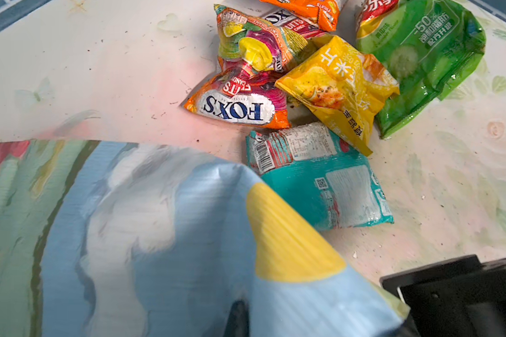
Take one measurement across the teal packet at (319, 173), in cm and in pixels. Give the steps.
Physical size ≈ 14.4 cm
Opposite edges: (274, 131), (374, 224)
Apparent size = √((374 − 274)² + (224 − 131)²) = 137 px
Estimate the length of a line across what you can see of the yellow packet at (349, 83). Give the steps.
Physical size ≈ 9.8 cm
Opposite edges: (321, 120), (373, 55)
Apparent size = √((373 − 321)² + (120 − 55)²) = 83 px
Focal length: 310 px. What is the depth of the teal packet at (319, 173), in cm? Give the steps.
Distance from the camera = focal length × physical size ÷ apparent size = 310 × 14.4 ÷ 137 = 32.6 cm
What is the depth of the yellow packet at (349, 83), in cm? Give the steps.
Distance from the camera = focal length × physical size ÷ apparent size = 310 × 9.8 ÷ 83 = 36.6 cm
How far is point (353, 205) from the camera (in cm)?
33.2
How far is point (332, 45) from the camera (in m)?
0.34
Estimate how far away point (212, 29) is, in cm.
45.7
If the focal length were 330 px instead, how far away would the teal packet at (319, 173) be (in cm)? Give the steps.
Distance from the camera = focal length × physical size ÷ apparent size = 330 × 14.4 ÷ 137 = 34.7 cm
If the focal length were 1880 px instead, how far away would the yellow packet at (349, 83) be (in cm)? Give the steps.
Distance from the camera = focal length × physical size ÷ apparent size = 1880 × 9.8 ÷ 83 = 222.0 cm
